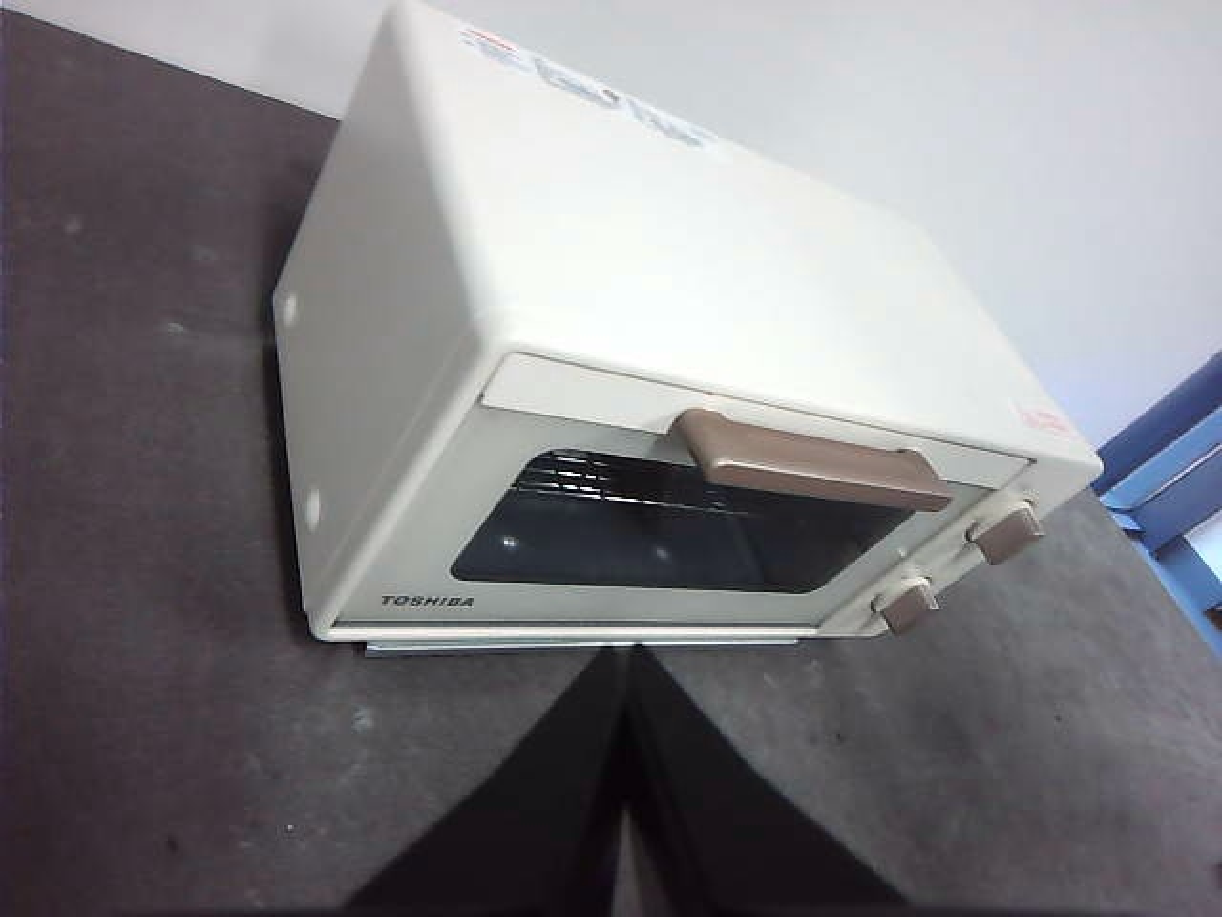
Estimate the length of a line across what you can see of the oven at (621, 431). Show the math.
Actual size ≈ 40.5 cm
Edges: (280, 281), (958, 580)
Size in pixels = √((958 - 280)² + (580 - 281)²) = 741 px
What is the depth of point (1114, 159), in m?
0.859
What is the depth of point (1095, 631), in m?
0.792
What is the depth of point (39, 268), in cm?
43.8
